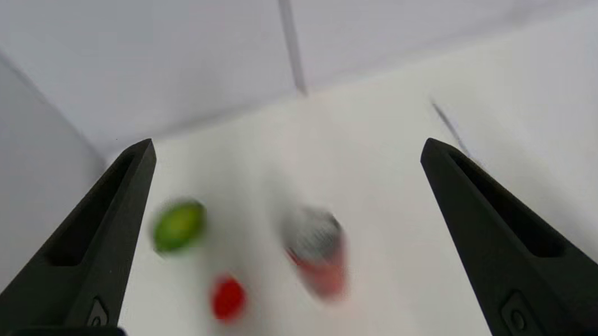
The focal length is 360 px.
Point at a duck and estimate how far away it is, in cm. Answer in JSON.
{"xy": [228, 298], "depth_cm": 47.0}
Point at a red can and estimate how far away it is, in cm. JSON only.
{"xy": [320, 254], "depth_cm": 35.1}
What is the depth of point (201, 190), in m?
0.592
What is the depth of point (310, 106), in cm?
64.3
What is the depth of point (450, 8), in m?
0.581
